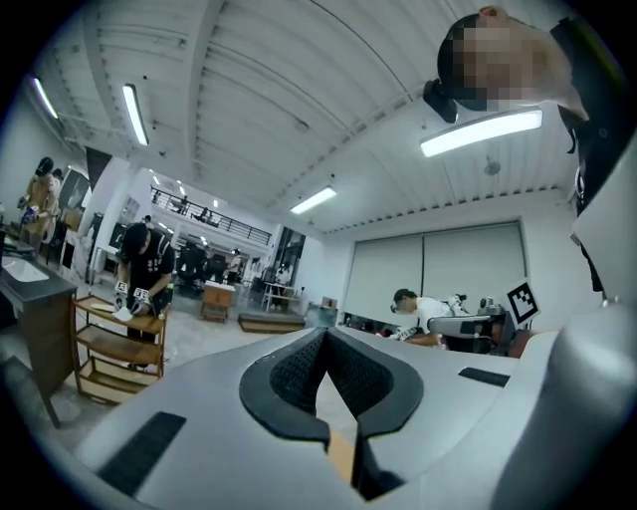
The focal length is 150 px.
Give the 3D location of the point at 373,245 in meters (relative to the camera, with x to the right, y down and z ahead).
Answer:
(1.202, -0.180, 3.381)

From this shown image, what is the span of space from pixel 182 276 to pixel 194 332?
1629 mm

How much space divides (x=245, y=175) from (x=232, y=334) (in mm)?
2890

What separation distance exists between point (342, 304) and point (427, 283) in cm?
192.0

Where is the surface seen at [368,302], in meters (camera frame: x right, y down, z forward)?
(1.000, 1.053, 3.052)

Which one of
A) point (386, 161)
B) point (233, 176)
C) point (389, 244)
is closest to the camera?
point (386, 161)

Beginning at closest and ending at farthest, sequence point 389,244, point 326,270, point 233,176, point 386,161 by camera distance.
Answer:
point 386,161
point 233,176
point 389,244
point 326,270

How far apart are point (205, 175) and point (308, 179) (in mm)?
2257

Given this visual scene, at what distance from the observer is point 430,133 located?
1.111 metres

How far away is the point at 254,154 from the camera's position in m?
1.917

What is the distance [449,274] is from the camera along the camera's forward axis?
205.3cm

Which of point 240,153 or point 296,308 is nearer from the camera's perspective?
point 240,153

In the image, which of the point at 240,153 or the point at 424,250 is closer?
the point at 240,153

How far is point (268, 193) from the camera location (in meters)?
2.922

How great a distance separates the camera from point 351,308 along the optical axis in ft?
10.858

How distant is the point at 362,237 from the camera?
3.484 m

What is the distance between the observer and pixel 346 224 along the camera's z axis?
144.36 inches

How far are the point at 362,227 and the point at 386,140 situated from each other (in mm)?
2215

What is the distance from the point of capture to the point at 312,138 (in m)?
1.575

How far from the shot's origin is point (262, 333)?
2.728 metres

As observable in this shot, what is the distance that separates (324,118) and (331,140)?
12.12 inches

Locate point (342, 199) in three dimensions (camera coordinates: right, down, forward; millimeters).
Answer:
(389, -1000, 2694)

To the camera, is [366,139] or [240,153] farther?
[240,153]
